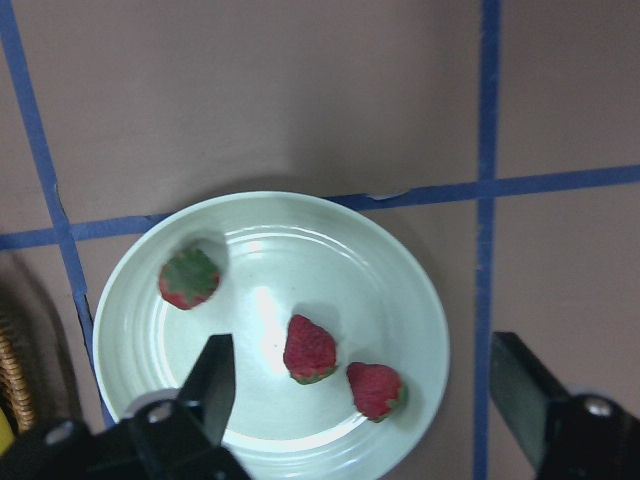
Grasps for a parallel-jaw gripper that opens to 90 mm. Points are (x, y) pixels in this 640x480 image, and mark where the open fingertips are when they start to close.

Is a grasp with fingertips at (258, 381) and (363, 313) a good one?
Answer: Yes

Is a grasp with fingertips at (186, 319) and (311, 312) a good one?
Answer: No

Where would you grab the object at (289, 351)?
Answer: [[265, 341], [357, 349]]

